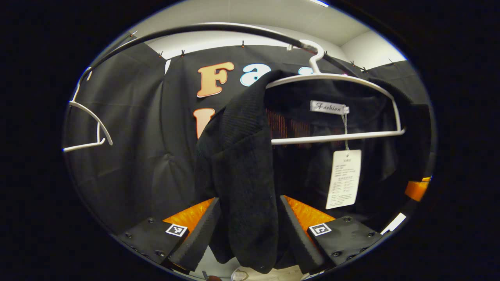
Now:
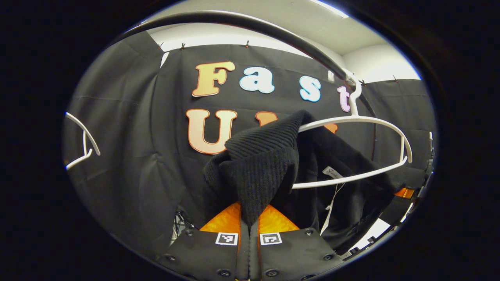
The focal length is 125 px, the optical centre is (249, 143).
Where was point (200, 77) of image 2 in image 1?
[203, 79]
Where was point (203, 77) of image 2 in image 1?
[205, 79]
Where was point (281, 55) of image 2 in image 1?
[277, 50]
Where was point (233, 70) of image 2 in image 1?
[233, 69]
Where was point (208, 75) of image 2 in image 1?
[209, 76]
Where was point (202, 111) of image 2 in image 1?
[208, 110]
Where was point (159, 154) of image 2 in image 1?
[170, 154]
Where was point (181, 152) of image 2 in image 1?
[192, 150]
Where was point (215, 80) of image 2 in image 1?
[216, 80]
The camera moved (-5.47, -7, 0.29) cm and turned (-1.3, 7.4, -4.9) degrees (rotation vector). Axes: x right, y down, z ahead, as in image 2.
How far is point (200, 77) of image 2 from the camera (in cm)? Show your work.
In image 1: (203, 79)
Lens distortion: too large to triangulate
Depth by eye ≈ 76.1 cm
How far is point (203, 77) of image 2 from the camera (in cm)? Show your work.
In image 1: (205, 79)
Lens distortion: too large to triangulate
Depth by eye ≈ 76.3 cm
